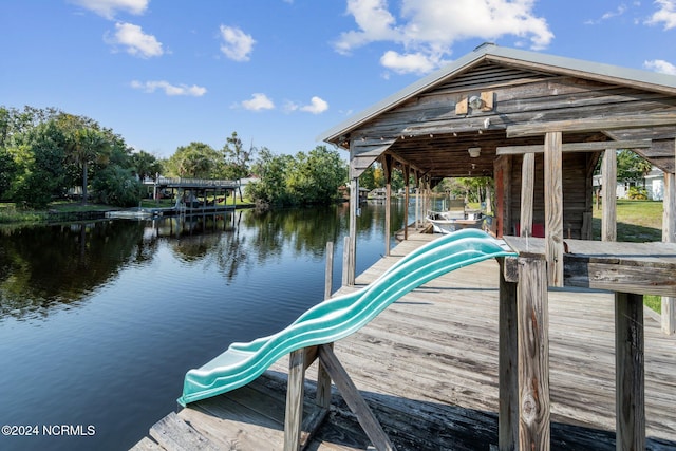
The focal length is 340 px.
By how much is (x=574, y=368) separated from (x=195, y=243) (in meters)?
21.3

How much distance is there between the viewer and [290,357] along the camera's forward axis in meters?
2.75

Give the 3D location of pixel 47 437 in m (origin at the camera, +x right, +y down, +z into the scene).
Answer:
(-4.06, 2.96, 4.76)

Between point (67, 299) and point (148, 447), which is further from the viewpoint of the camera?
point (67, 299)

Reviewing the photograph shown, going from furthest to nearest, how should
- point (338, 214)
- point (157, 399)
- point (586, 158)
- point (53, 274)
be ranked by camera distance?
point (338, 214)
point (53, 274)
point (586, 158)
point (157, 399)

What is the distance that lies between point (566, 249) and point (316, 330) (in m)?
1.85

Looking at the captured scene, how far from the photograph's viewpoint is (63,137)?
35719mm

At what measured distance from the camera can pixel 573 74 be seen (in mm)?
5625

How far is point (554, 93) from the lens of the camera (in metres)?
5.97

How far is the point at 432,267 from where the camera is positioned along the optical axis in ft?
7.84

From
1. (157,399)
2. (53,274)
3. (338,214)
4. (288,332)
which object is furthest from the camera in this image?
(338,214)

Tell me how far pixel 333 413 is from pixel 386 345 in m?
1.52

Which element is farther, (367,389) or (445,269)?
(367,389)

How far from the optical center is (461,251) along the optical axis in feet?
7.59

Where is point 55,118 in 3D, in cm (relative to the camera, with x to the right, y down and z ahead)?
(-4128, -1559, 4984)

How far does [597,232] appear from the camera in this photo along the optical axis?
1486cm

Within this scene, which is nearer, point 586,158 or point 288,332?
point 288,332

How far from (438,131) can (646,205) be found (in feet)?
73.2

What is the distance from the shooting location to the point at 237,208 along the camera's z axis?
168 feet

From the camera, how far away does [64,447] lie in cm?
460

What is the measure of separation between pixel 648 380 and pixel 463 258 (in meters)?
3.14

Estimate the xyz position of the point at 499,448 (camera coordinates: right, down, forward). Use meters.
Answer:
(1.28, 1.77, 2.71)

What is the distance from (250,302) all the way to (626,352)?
9707mm
